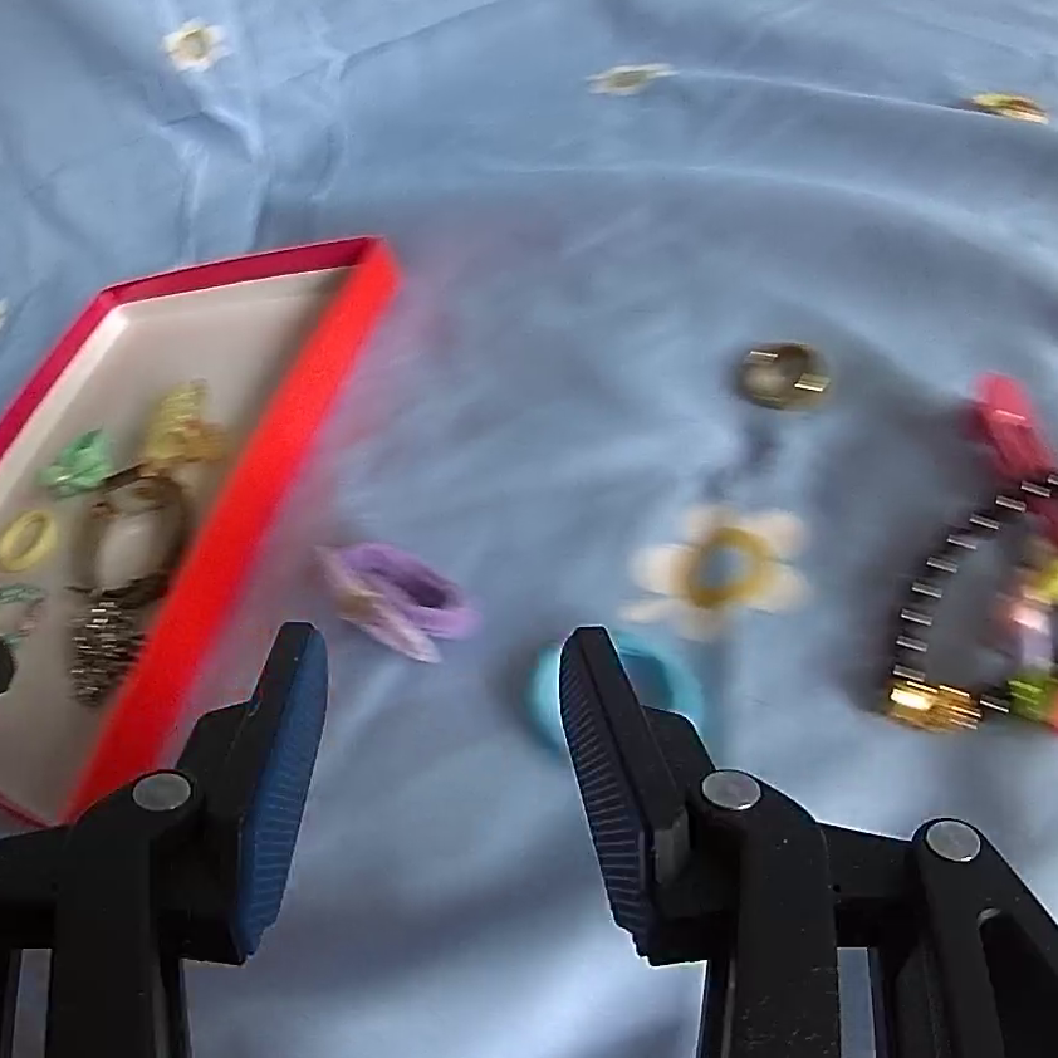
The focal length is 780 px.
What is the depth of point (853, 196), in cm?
23.8
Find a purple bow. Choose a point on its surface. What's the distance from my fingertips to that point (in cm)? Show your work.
Where the fingertips would meet: at (440, 659), depth ≈ 12.9 cm
Purple bow: at (401, 598), depth ≈ 21.4 cm
Ahead = object depth − fingertip depth = 21.4 − 12.9 = 8.5 cm
Right of the fingertips ≈ -1.0 cm
Down from the fingertips ≈ 0.6 cm
Total distance = √(ahead² + right² + down²) = √(8.5² + (-1.0)² + 0.6²) = 8.6 cm
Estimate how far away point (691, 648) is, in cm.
17.6
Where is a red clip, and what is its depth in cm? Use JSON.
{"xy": [1003, 417], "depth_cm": 15.8}
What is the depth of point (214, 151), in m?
0.534
